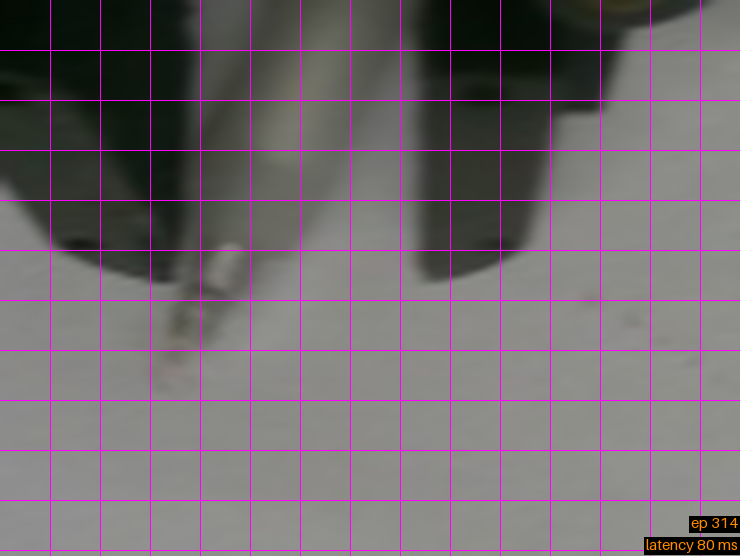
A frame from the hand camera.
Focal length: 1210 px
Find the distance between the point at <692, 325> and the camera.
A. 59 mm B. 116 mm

B

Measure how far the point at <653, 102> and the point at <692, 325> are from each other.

22 mm.

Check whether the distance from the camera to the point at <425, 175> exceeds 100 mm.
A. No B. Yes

A

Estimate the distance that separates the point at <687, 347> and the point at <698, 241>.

10 mm.

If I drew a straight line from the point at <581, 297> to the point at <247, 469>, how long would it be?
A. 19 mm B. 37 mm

B

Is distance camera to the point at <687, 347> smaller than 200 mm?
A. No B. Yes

B

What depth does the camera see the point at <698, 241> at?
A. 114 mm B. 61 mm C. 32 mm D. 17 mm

A

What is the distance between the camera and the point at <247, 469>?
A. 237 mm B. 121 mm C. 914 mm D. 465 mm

B

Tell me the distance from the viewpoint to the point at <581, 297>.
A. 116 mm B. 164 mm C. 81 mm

A

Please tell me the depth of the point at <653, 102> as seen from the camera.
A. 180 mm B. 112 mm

B

